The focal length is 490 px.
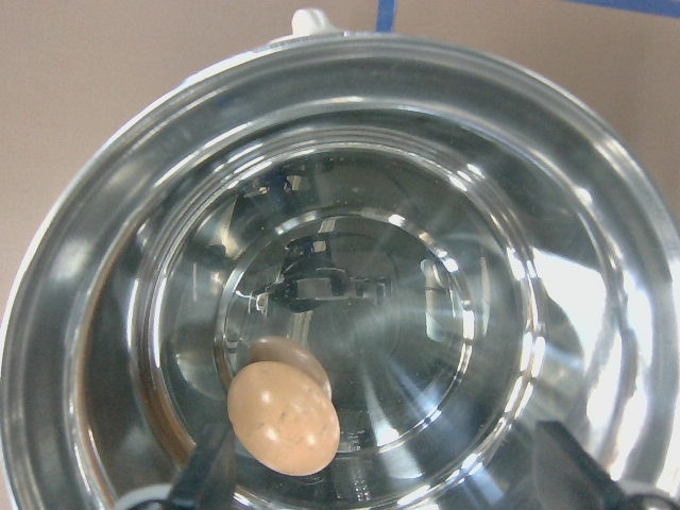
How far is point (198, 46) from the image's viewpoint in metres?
0.287

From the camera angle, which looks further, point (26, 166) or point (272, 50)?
point (26, 166)

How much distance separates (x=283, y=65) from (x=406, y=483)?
22.0 cm

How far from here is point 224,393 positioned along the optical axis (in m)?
0.258

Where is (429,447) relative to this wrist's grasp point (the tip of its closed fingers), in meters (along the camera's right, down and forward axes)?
(0.035, 0.048, 0.111)

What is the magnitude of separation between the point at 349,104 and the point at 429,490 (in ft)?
0.661

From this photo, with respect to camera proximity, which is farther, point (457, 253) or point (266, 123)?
point (457, 253)

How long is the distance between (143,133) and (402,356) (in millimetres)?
184

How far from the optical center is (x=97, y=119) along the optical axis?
0.933 feet

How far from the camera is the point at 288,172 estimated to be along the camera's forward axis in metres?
0.236

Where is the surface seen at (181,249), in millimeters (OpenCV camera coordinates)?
(-77, -2, 230)

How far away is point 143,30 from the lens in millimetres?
282

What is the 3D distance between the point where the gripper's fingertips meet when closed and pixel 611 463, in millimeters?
106

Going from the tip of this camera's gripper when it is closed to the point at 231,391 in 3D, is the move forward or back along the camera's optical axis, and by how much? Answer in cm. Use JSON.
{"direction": "forward", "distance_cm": 8.9}

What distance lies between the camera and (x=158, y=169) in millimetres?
169

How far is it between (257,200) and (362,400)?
126 millimetres

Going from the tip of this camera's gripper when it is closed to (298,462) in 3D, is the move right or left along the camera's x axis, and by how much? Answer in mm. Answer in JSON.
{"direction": "left", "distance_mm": 34}

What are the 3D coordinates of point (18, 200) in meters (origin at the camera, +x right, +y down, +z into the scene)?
(-0.189, -0.031, 0.284)

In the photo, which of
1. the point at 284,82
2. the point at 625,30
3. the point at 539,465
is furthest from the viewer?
the point at 625,30

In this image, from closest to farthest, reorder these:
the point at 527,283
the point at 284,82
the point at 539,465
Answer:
the point at 539,465, the point at 284,82, the point at 527,283

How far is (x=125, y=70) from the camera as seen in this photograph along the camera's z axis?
0.930ft

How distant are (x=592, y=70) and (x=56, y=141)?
333mm

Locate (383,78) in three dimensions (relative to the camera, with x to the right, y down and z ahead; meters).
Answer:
(0.013, -0.060, 0.166)

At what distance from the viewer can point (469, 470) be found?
256 millimetres

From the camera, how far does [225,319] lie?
0.264 meters

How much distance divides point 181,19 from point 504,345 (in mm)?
259
